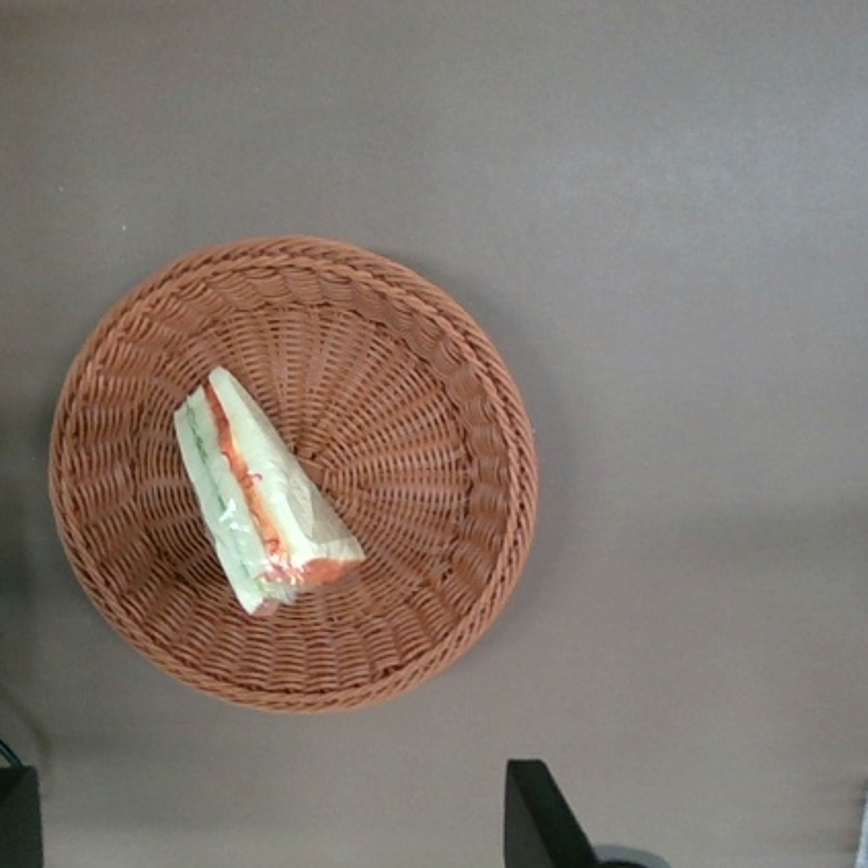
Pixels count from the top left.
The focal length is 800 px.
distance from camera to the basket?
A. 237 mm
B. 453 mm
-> B. 453 mm
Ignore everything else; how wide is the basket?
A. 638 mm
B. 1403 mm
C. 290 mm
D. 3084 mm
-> C. 290 mm
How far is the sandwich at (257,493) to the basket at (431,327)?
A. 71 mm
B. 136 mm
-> B. 136 mm
